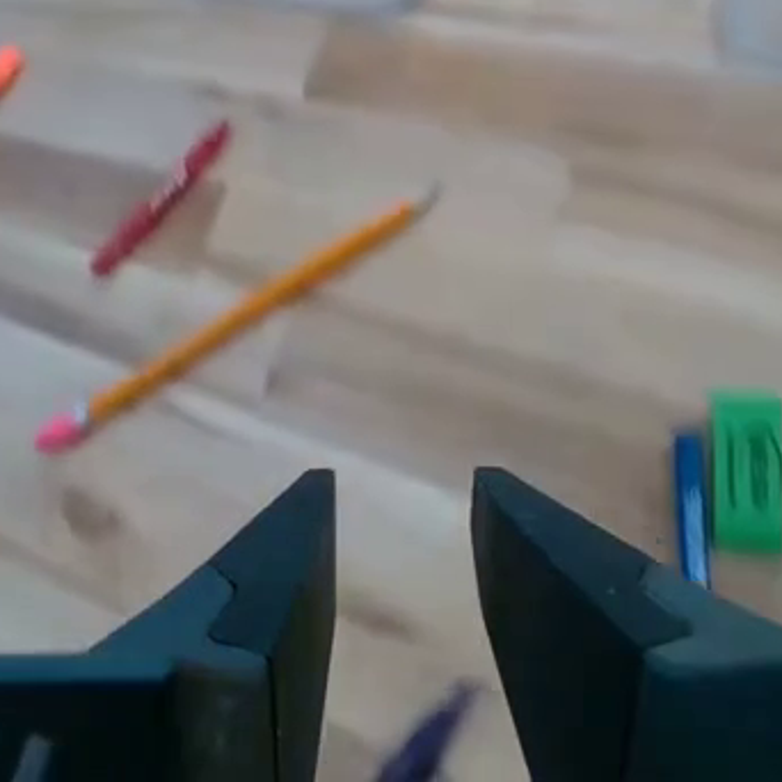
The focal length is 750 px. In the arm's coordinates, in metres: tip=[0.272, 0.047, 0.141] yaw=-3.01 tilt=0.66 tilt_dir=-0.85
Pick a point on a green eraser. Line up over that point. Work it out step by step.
Green eraser: pixel (746, 408)
Where the gripper would land: (559, 504)
Offset right in the image ≈ 0.058 m
Offset up in the image ≈ 0.030 m
Image right, in the arm's axes = (cos(yaw), sin(yaw)) = (cos(-3.01), sin(-3.01)) = (-0.991, -0.131)
Image up, in the arm's axes = (-sin(yaw), cos(yaw)) = (0.131, -0.991)
Move = offset right × image right + offset up × image up = 0.058 × (-0.991, -0.131) + 0.030 × (0.131, -0.991) = (-0.054, -0.037) m
New position = tip + move = (0.272, 0.047) + (-0.054, -0.037) = (0.218, 0.010) m
Length of the move = √((-0.054)² + (-0.037)²) = 0.065 m
Lined up already (within 0.02 m)? 0.065 ≥ 0.02, so no
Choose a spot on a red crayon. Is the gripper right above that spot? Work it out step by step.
Red crayon: pixel (147, 218)
Where the gripper would land: (559, 504)
Offset right in the image ≈ -0.171 m
Offset up in the image ≈ 0.126 m
Image right, in the arm's axes = (cos(yaw), sin(yaw)) = (cos(-3.01), sin(-3.01)) = (-0.991, -0.131)
Image up, in the arm's axes = (-sin(yaw), cos(yaw)) = (0.131, -0.991)
Move = offset right × image right + offset up × image up = -0.171 × (-0.991, -0.131) + 0.126 × (0.131, -0.991) = (0.186, -0.102) m
New position = tip + move = (0.272, 0.047) + (0.186, -0.102) = (0.458, -0.055) m
Length of the move = √(0.186² + (-0.102)²) = 0.212 m
Lined up (within 0.02 m)? 0.212 ≥ 0.02, so no
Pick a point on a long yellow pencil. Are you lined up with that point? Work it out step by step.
Long yellow pencil: pixel (69, 426)
Where the gripper would land: (559, 504)
Offset right in the image ≈ -0.205 m
Offset up in the image ≈ 0.033 m
Image right, in the arm's axes = (cos(yaw), sin(yaw)) = (cos(-3.01), sin(-3.01)) = (-0.991, -0.131)
Image up, in the arm's axes = (-sin(yaw), cos(yaw)) = (0.131, -0.991)
Move = offset right × image right + offset up × image up = -0.205 × (-0.991, -0.131) + 0.033 × (0.131, -0.991) = (0.207, -0.006) m
New position = tip + move = (0.272, 0.047) + (0.207, -0.006) = (0.479, 0.041) m
Length of the move = √(0.207² + (-0.006)²) = 0.207 m
Lined up (within 0.02 m)? 0.207 ≥ 0.02, so no
